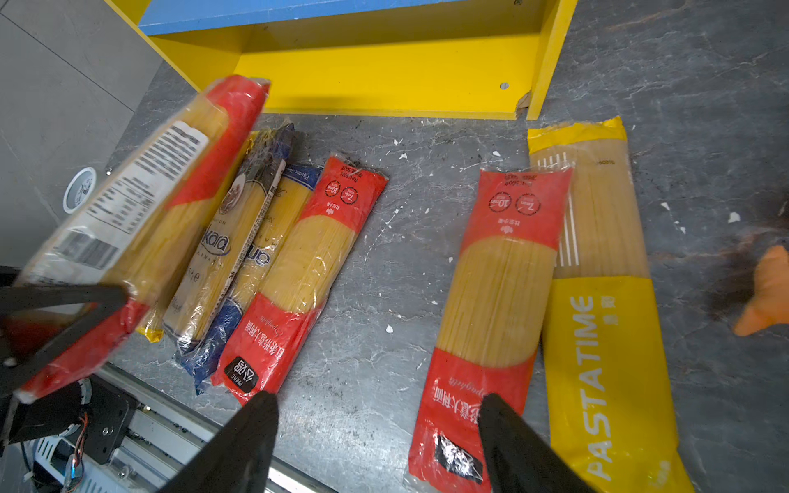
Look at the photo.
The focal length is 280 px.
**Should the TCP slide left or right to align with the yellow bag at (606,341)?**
right

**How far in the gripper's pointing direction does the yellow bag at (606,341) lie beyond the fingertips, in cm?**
9.9 cm

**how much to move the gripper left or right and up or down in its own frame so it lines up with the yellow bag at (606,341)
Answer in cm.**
18.3 cm right, 7.3 cm down

